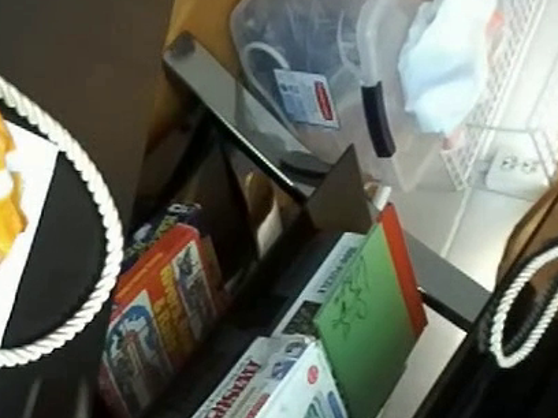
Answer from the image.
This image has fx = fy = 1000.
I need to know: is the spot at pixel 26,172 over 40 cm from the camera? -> Yes
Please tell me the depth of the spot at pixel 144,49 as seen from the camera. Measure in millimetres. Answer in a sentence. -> The camera sees the spot at pixel 144,49 at a depth of 718 mm.
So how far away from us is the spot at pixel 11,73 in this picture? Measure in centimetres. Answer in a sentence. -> The estimated depth of the spot at pixel 11,73 from the camera is 62.1 cm.
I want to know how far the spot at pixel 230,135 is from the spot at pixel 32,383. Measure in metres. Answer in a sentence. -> From the spot at pixel 230,135 to the spot at pixel 32,383 it is 0.838 m.
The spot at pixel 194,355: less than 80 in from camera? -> Yes
